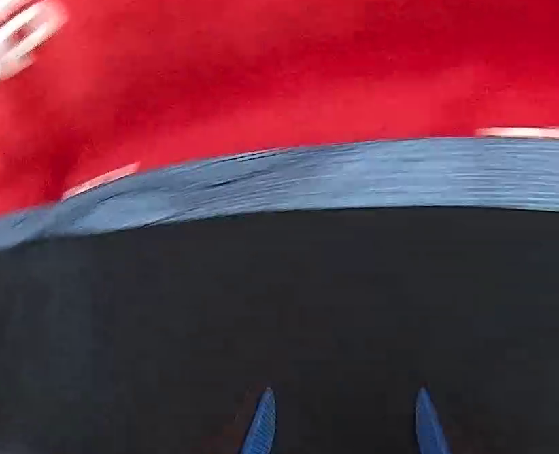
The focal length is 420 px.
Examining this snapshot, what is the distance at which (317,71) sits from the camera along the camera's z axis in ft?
0.760

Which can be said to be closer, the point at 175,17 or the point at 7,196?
the point at 175,17

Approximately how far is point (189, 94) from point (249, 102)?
0.135ft

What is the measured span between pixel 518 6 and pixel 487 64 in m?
0.044

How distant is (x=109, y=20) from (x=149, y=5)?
1.14 inches

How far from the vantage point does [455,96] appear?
0.725 feet

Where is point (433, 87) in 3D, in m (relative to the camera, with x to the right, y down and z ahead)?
(0.085, -0.083, 0.222)

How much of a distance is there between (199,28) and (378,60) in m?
0.099

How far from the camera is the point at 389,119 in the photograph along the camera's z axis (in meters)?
0.243

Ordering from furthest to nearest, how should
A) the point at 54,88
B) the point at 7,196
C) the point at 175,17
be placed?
the point at 7,196
the point at 54,88
the point at 175,17

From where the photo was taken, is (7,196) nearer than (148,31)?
No

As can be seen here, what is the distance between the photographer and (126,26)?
21.1 centimetres

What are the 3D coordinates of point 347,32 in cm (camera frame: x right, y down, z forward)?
(3.1, -10.2, 19.9)

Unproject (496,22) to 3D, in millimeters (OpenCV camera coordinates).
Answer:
(100, -106, 168)

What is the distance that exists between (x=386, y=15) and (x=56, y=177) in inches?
14.91

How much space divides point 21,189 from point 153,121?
10.13 inches

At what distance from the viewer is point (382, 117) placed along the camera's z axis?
244 millimetres

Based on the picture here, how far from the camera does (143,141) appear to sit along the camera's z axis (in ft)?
1.088

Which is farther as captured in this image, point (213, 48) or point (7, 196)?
point (7, 196)

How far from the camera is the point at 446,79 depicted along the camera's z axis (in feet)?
0.702

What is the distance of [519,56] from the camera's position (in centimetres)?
18.2

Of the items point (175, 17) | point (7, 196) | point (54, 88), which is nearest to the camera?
point (175, 17)

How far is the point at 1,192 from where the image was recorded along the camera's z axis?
0.452m
